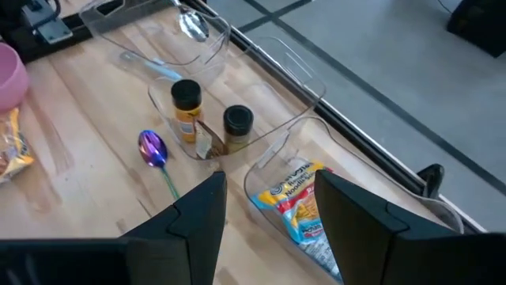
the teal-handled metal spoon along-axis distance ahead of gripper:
29.6 cm
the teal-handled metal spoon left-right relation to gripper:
left
